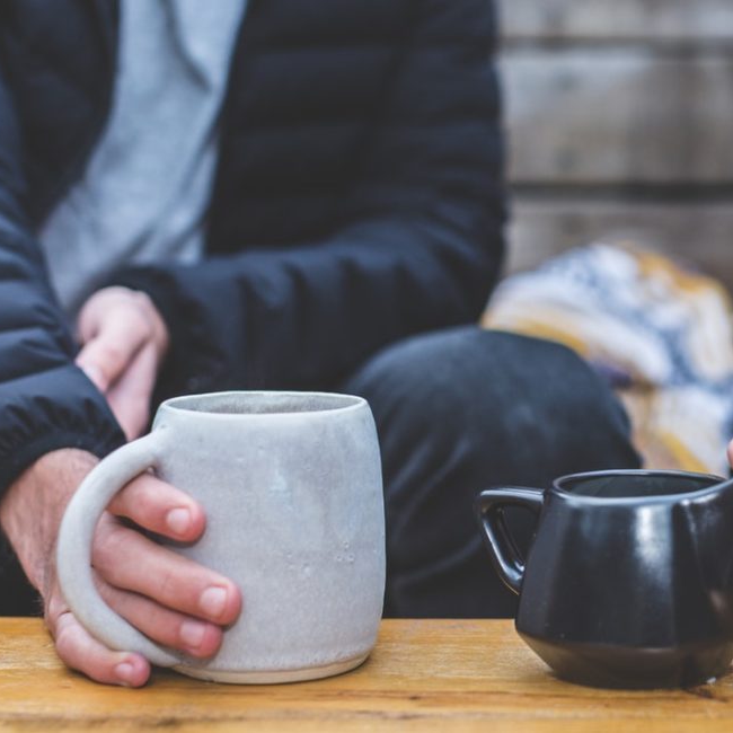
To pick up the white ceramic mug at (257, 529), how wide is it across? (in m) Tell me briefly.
The white ceramic mug at (257, 529) measures 0.114 metres across.

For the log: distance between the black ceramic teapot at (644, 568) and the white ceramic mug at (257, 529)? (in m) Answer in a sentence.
The distance of the black ceramic teapot at (644, 568) from the white ceramic mug at (257, 529) is about 0.142 metres.

